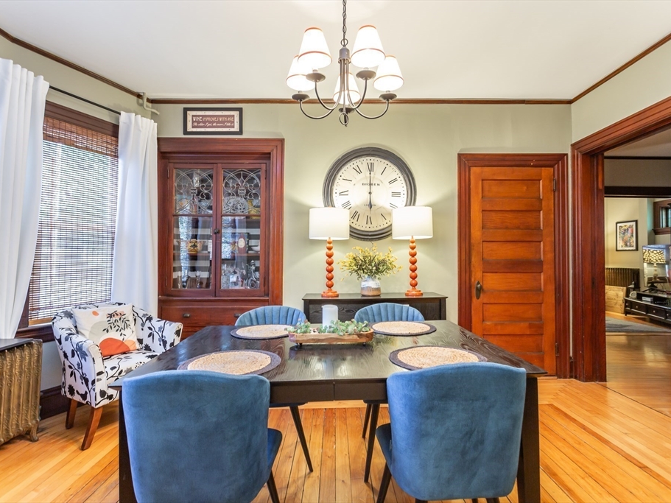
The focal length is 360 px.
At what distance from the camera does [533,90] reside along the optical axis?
323 cm

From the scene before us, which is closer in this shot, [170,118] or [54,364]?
[54,364]

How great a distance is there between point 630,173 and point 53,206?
665cm

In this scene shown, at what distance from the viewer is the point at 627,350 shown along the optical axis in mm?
4443

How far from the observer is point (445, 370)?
44.0 inches

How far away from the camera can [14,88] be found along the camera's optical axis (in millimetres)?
2479

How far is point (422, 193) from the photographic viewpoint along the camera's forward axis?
344 centimetres

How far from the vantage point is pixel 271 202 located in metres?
3.52

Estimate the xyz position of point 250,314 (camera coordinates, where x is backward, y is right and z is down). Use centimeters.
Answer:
(-241, -55, 41)

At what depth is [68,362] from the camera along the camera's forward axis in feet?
7.91

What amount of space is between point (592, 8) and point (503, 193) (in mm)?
1596

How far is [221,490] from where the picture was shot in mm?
1133

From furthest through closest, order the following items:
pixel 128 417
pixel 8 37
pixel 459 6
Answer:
pixel 8 37
pixel 459 6
pixel 128 417

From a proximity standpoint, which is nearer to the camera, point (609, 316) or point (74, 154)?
point (74, 154)

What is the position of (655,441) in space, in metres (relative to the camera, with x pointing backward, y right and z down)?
(-2.22, 2.03, 1.20)

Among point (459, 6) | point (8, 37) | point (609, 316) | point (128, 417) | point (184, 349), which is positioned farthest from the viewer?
point (609, 316)

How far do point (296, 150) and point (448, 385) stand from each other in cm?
281

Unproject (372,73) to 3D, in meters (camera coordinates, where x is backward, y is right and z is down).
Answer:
(-1.63, 0.17, -0.80)

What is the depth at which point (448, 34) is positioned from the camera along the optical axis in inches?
94.0

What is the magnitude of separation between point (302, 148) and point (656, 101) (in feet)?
9.08

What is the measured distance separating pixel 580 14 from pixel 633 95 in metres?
0.99

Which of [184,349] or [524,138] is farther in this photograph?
[524,138]

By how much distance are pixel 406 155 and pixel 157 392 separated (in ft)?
9.77
